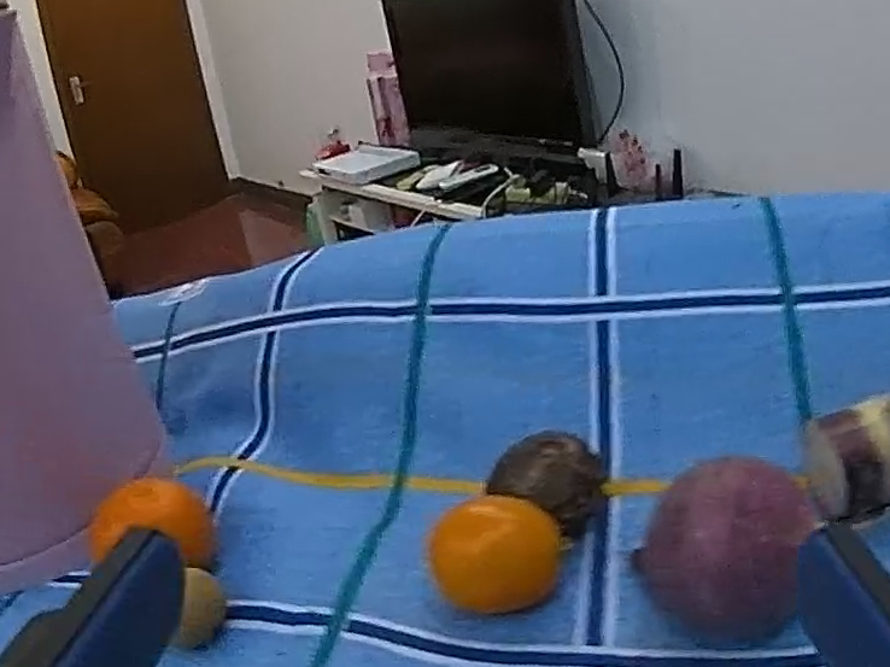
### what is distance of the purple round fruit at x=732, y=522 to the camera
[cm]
~17.6 cm.

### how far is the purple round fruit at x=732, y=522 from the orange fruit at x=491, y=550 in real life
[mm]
~71 mm.

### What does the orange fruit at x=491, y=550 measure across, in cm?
~4.0 cm.

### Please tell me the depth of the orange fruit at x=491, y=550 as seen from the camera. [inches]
~8.2 in.

